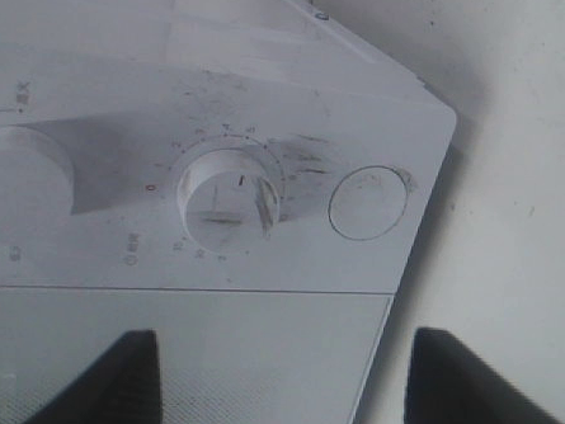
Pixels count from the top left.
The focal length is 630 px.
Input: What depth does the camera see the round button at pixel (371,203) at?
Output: 26.8 cm from the camera.
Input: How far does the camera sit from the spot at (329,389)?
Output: 31.7 cm or so.
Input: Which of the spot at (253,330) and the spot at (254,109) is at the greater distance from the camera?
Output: the spot at (253,330)
